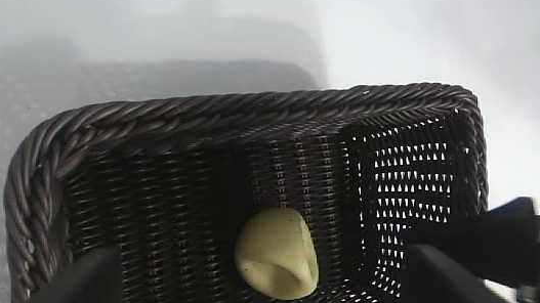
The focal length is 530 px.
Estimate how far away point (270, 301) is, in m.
0.381
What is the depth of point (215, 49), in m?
0.352
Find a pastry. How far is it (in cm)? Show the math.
Pixel: (277, 254)
Opposite edges: (263, 211), (287, 299)
Size in pixels = √((287 - 263)² + (299 - 211)²) = 91 px
Actual size ≈ 6.0 cm
Depth = focal length · actual size / size in pixels = 530 · 6.0 / 91 = 34.9 cm
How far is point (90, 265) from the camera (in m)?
0.099
